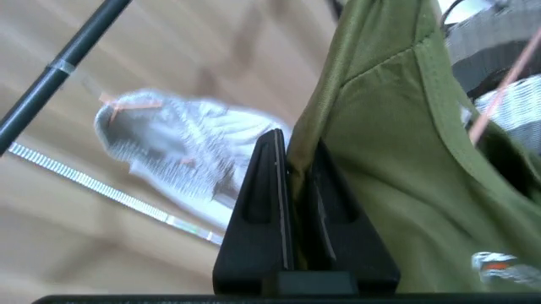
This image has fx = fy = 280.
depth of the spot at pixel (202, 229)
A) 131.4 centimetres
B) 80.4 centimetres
B
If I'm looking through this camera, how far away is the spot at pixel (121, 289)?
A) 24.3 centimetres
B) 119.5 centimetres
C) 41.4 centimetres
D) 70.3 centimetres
D
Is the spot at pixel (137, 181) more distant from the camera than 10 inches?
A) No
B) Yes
B
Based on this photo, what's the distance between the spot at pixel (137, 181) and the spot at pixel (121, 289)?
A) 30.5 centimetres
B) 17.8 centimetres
A
